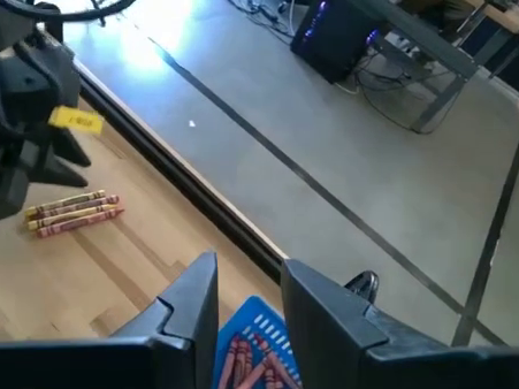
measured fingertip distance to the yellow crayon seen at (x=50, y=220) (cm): 33.0
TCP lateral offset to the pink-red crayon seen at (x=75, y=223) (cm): 16.8 to the left
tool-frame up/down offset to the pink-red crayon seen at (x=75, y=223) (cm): 9.8 down
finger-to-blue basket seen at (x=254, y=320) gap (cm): 26.4
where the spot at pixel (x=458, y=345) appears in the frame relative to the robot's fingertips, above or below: below
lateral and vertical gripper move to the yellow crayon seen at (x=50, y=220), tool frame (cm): 19.0 to the left, then 9.1 down
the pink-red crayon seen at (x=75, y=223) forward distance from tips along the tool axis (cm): 26.1
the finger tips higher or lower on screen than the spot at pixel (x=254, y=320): higher
